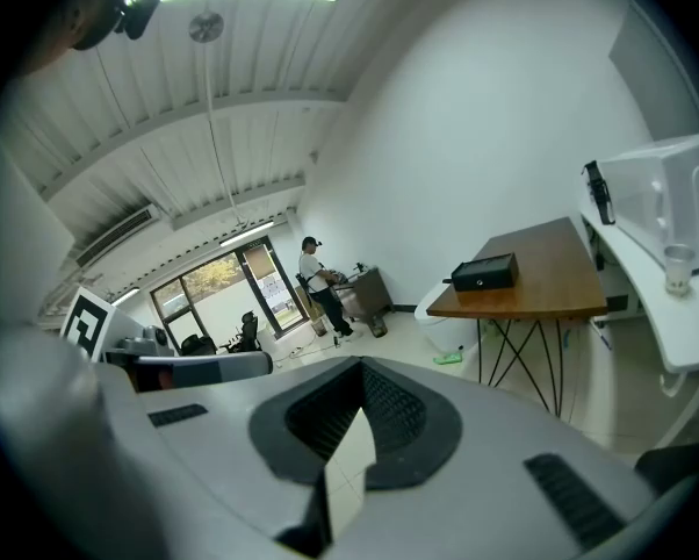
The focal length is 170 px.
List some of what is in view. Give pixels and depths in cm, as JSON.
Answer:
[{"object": "box", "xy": [485, 273], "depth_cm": 51.8}]

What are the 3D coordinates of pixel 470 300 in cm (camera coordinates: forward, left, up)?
(54.1, -42.8, -7.5)

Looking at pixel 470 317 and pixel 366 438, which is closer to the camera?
pixel 470 317

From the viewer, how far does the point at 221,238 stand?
3560 millimetres

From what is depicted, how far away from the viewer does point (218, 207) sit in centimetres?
234.4

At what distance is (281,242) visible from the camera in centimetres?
416.5

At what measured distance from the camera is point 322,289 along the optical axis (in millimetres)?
2331

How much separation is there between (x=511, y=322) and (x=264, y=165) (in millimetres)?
3472

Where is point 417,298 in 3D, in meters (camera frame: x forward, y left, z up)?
(2.071, -0.837, -0.226)

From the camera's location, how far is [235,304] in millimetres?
3849

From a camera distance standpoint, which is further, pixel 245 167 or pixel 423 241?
pixel 245 167

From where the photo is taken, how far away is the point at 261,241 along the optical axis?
4.127 m

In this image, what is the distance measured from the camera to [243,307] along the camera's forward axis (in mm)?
3920

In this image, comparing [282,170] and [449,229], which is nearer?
[449,229]

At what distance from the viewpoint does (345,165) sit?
1.976 metres

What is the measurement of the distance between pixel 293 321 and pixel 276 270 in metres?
1.357

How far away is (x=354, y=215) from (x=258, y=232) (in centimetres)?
287.3

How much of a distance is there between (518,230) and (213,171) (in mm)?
3219
